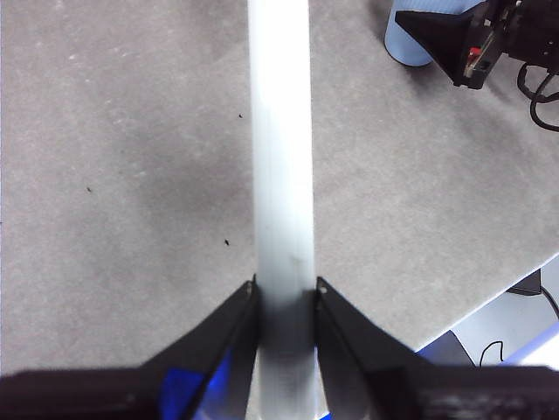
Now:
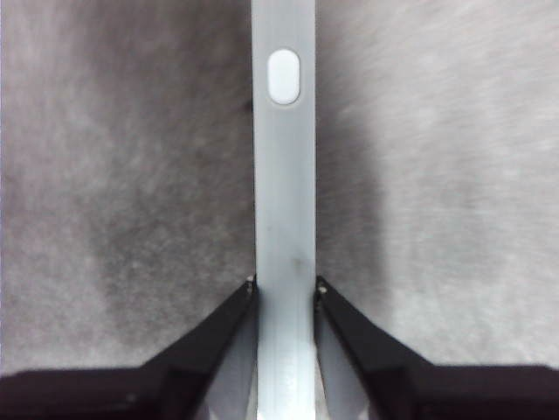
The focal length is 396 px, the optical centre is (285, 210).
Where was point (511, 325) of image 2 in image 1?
[368, 162]
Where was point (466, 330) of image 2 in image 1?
[350, 168]
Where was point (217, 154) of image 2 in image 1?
[231, 134]
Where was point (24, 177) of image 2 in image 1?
[167, 160]
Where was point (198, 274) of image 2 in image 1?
[238, 175]
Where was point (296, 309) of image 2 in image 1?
moved
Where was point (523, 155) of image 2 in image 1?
[349, 101]
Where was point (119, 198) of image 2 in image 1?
[201, 158]
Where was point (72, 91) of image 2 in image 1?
[175, 129]
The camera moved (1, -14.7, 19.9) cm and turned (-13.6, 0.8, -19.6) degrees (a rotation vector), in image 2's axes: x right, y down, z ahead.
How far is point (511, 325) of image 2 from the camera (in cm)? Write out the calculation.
In image 1: (368, 162)
Lens distortion: small
Without the rotation = (368, 162) rotated by (13.6, -0.8, 19.6) degrees = (395, 96)
Shift in y = 96 - 325 = -229 px
Pixels from centre = 96 - 210 = -114 px
Depth = (focal length * move down - pixels from centre * move ahead) / shift = (396 * (-14.7) - (-114) * 19.9) / (-229) = (-5821.2 - (-2268.6)) / (-229) = -3552.6 / (-229) = 15.5 cm
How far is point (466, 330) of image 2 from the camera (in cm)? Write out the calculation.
In image 1: (350, 168)
Lens distortion: small
Without the rotation = (350, 168) rotated by (13.6, -0.8, 19.6) degrees = (375, 96)
Shift in y = 96 - 330 = -234 px
Pixels from centre = 96 - 210 = -114 px
Depth = (focal length * move down - pixels from centre * move ahead) / shift = (396 * (-14.7) - (-114) * 19.9) / (-234) = (-5821.2 - (-2268.6)) / (-234) = -3552.6 / (-234) = 15.2 cm
